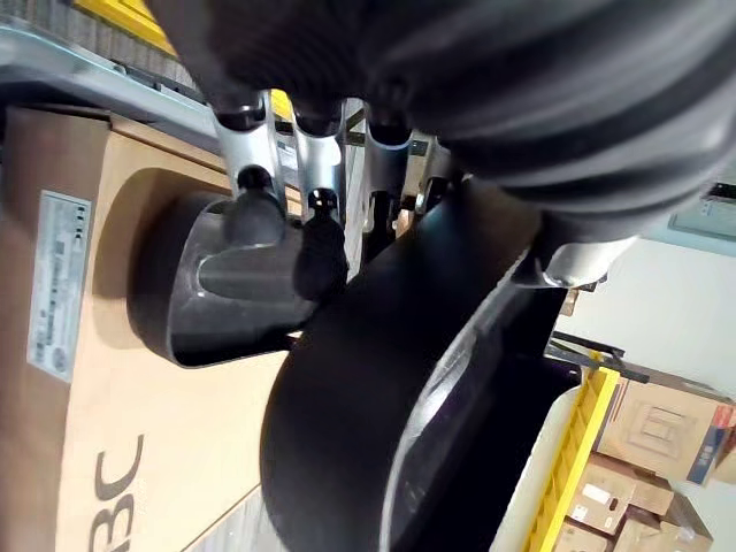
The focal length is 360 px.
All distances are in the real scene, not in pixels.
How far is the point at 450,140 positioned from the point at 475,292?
36 millimetres

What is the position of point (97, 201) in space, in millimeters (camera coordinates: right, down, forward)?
(-182, -63, 241)

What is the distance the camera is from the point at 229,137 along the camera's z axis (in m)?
0.115

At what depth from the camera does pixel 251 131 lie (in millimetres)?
115

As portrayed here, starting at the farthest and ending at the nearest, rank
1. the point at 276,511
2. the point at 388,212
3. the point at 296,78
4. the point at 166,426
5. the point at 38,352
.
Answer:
the point at 166,426 > the point at 38,352 > the point at 388,212 > the point at 276,511 > the point at 296,78

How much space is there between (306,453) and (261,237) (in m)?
0.072

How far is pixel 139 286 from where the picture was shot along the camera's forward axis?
0.902 feet

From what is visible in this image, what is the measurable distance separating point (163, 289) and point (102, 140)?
0.338ft

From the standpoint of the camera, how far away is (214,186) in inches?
12.63

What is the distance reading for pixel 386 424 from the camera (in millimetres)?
82

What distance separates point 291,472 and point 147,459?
12.32 inches

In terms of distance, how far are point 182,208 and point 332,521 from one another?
0.885 feet

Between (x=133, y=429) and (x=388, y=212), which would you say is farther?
(x=133, y=429)

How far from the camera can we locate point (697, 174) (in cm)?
6.4

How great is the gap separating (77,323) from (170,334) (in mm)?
57

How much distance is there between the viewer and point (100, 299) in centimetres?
26.2

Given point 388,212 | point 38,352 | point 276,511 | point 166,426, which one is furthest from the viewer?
point 166,426

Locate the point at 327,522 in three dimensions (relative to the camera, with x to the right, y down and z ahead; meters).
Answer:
(-0.011, 0.056, 0.089)

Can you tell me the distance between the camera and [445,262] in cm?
9.8

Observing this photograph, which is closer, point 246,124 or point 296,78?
point 296,78

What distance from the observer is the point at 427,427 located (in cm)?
24.1

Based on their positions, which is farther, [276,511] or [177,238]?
[177,238]

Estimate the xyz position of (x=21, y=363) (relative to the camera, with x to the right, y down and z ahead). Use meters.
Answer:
(-0.254, 0.049, 0.261)
